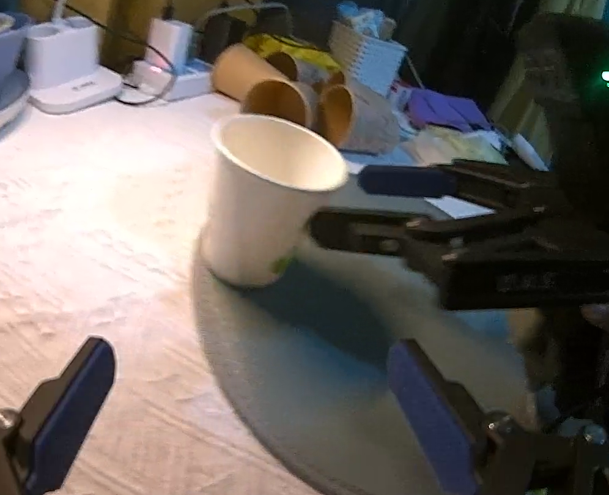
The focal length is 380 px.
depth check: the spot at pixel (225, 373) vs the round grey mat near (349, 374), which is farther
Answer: The round grey mat near (349, 374)
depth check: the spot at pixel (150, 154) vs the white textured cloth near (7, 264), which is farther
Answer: The spot at pixel (150, 154)
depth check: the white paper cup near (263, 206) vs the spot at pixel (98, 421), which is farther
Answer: The white paper cup near (263, 206)
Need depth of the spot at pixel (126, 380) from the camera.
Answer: 15.1 centimeters
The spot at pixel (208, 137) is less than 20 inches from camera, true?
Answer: Yes
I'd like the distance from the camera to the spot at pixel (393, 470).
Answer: 16.6 centimeters
